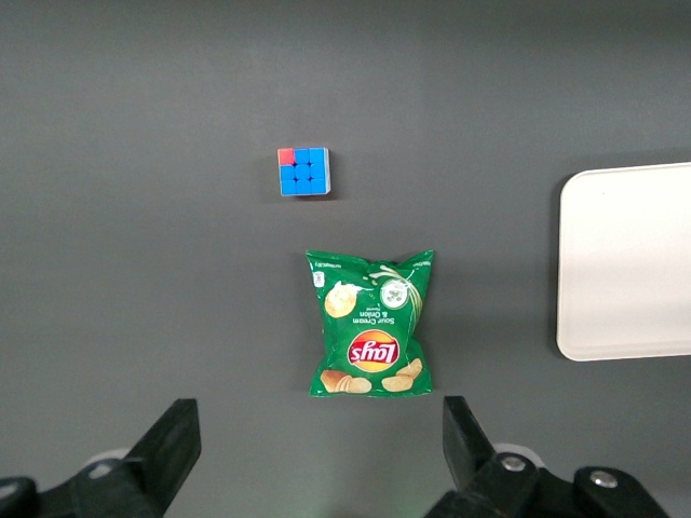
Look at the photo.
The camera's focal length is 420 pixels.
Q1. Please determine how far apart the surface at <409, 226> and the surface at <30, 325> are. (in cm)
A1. roughly 55.6 cm

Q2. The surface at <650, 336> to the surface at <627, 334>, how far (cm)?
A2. roughly 3.2 cm

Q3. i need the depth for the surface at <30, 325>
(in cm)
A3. roughly 59.7 cm

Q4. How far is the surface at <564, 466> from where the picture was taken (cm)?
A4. roughly 64.6 cm

